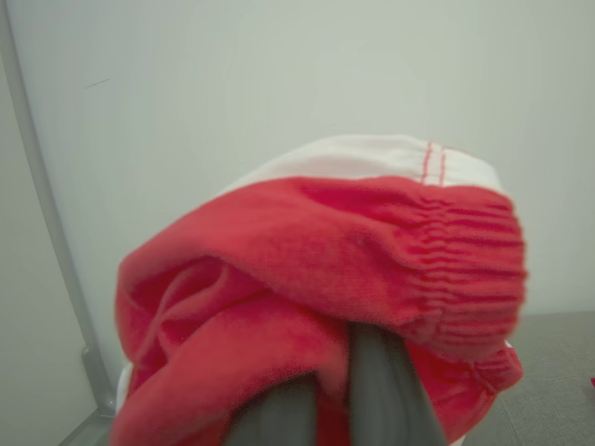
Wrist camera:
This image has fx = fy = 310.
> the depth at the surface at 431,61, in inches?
17.7 inches.
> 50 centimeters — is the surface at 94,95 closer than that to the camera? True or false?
False.
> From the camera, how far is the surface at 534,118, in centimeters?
42.7 centimeters, roughly.
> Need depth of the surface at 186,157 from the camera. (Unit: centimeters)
59.5 centimeters.
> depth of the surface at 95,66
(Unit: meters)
That's 0.585 meters.
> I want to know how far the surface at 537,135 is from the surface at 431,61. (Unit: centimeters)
Somewhere around 19.5 centimeters.
